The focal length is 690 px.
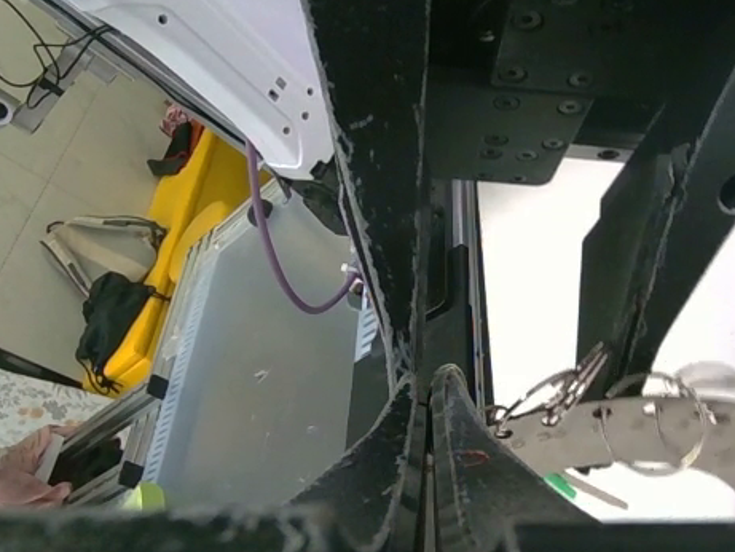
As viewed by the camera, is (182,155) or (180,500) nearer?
(180,500)

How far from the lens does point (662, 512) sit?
1.088 ft

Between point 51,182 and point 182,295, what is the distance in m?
2.178

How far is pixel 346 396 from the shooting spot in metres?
0.601

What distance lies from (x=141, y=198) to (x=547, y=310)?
9.760 feet

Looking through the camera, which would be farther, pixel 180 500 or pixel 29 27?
pixel 29 27

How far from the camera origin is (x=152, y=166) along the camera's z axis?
331.6 centimetres

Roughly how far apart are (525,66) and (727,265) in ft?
0.964

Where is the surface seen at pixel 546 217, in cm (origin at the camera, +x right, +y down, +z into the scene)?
(13.9, -4.5, 52.4)

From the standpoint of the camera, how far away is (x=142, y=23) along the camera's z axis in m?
0.456

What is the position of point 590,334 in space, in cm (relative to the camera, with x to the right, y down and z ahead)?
(5.6, 1.5, 16.8)

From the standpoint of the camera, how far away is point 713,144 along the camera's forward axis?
0.122 meters

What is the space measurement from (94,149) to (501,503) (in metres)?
3.358

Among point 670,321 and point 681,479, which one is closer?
point 670,321

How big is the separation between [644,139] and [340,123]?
0.065 meters

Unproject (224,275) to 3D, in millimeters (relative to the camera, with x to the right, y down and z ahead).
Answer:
(-196, 0, 982)

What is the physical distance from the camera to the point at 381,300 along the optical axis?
15.1cm

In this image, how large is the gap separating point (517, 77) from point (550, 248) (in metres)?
0.368

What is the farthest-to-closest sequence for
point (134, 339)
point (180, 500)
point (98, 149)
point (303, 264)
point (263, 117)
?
point (98, 149), point (134, 339), point (303, 264), point (180, 500), point (263, 117)

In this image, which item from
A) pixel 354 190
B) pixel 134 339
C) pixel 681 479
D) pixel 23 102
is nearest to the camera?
pixel 354 190

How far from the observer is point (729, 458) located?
0.152 m

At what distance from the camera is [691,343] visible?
0.369 meters

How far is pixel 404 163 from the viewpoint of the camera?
0.437ft
